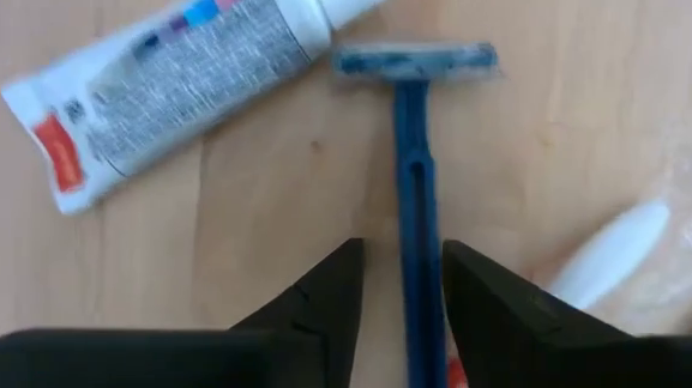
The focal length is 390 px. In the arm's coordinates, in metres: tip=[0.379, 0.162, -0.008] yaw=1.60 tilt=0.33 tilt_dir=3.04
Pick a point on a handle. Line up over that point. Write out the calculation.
Handle: at (419, 237)
Going straight down, the gripper lands at: (409, 252)
Offset right in the image ≈ 0.001 m
Offset up in the image ≈ 0.005 m
Image right, in the arm's axes = (cos(yaw), sin(yaw)) = (cos(1.60), sin(1.60)) = (-0.029, 1.000)
Image up, in the arm's axes = (-sin(yaw), cos(yaw)) = (-1.000, -0.029)
Move = offset right * image right + offset up * image up = 0.001 * (-0.029, 1.000) + 0.005 * (-1.000, -0.029) = (-0.005, 0.001) m
Goal = tip + move = (0.379, 0.162) + (-0.005, 0.001) = (0.374, 0.163) m
Length of the move = sqrt((-0.005)^2 + 0.001^2) = 0.005 m
Already lined up (within 0.02 m)? 0.005 < 0.02, so yes
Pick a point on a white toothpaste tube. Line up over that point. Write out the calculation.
White toothpaste tube: at (142, 89)
Going straight down, the gripper lands at: (409, 252)
Offset right in the image ≈ -0.067 m
Offset up in the image ≈ 0.042 m
Image right, in the arm's axes = (cos(yaw), sin(yaw)) = (cos(1.60), sin(1.60)) = (-0.029, 1.000)
Image up, in the arm's axes = (-sin(yaw), cos(yaw)) = (-1.000, -0.029)
Move = offset right * image right + offset up * image up = -0.067 * (-0.029, 1.000) + 0.042 * (-1.000, -0.029) = (-0.040, -0.068) m
Goal = tip + move = (0.379, 0.162) + (-0.040, -0.068) = (0.339, 0.094) m
Length of the move = sqrt((-0.040)^2 + (-0.068)^2) = 0.079 m
Already lined up (within 0.02 m)? 0.079 >= 0.02, so no
